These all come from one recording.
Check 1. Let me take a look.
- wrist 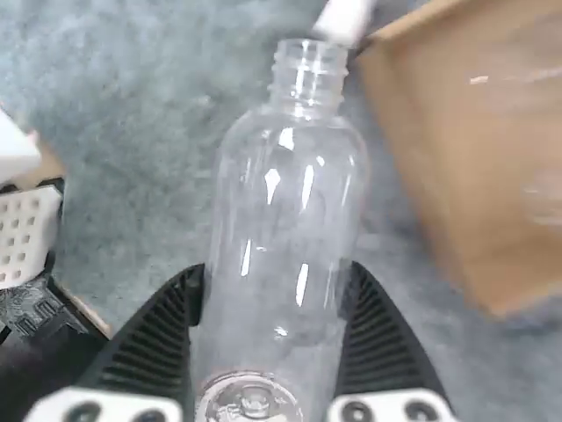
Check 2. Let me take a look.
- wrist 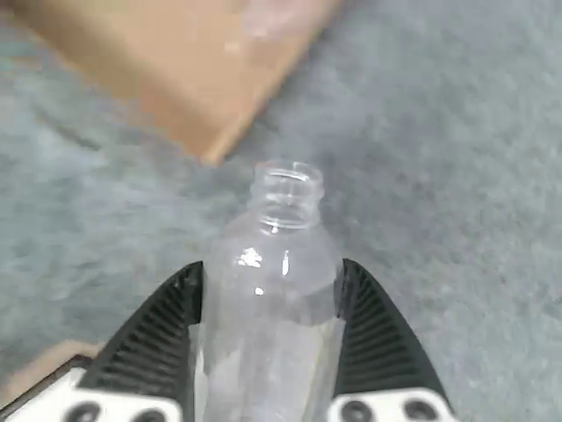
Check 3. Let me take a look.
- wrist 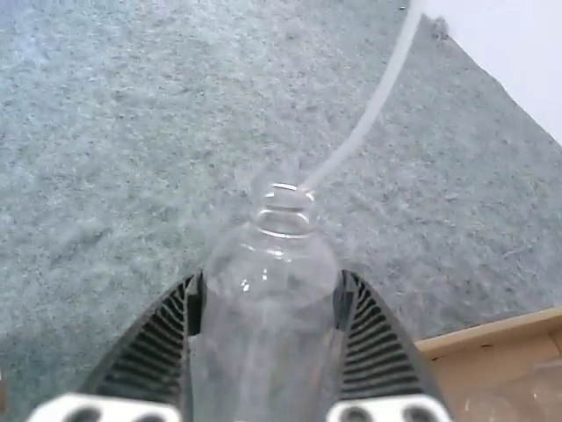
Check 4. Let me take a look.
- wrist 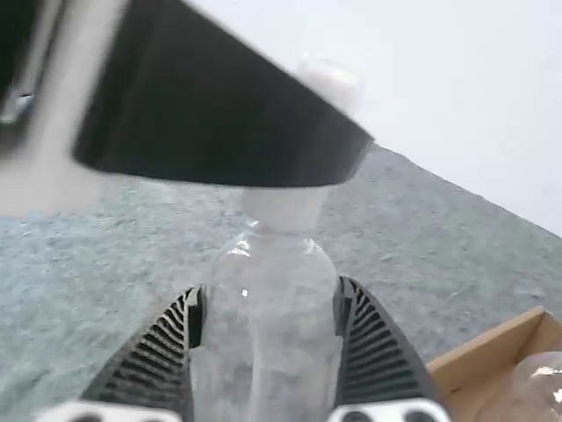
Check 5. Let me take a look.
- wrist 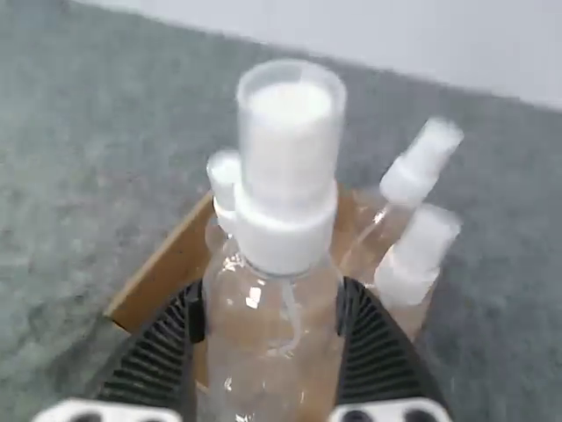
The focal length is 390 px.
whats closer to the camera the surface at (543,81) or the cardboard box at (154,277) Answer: the cardboard box at (154,277)
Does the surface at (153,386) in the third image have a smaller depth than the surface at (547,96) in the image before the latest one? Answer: yes
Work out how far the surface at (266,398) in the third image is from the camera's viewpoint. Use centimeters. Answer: 12.8 centimeters
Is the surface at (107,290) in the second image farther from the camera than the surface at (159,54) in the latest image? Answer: no
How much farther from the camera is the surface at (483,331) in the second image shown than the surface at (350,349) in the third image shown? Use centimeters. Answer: 20.2 centimeters
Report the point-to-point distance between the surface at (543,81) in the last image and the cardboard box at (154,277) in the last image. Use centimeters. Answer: 47.7 centimeters
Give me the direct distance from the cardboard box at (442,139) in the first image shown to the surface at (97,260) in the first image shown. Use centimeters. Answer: 20.9 centimeters
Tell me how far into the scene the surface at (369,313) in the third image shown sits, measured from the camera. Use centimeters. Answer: 10.7 centimeters
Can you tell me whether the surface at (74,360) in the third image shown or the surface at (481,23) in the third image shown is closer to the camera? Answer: the surface at (74,360) in the third image shown
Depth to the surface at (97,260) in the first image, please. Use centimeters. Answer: 23.1 centimeters
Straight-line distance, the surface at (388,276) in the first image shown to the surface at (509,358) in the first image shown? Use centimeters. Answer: 9.6 centimeters
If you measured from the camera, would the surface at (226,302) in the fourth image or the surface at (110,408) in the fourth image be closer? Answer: the surface at (110,408) in the fourth image
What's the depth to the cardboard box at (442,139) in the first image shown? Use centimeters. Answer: 22.1 centimeters
